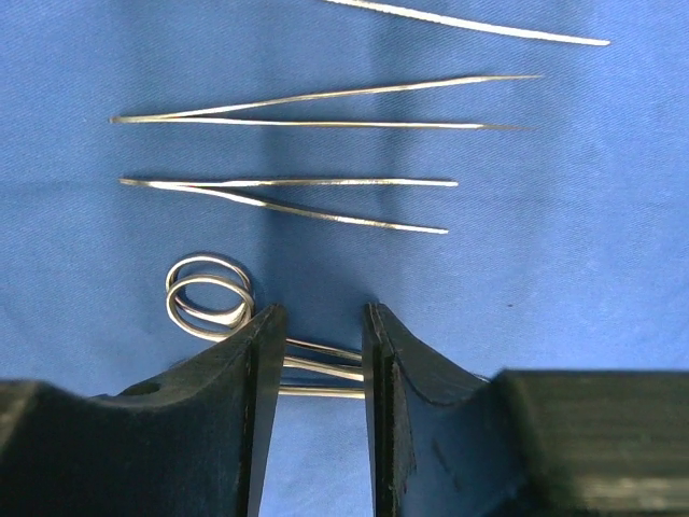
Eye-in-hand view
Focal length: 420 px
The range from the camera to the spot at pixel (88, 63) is 0.12 m.
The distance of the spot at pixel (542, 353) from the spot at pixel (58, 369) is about 0.18 m.
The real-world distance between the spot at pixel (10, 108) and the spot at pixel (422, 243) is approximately 0.13 m.
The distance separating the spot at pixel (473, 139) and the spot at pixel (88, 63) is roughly 0.11 m.
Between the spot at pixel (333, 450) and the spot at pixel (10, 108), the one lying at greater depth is the spot at pixel (333, 450).
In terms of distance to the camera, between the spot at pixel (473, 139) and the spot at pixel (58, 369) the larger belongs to the spot at pixel (58, 369).
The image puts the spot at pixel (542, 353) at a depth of 0.16 m.
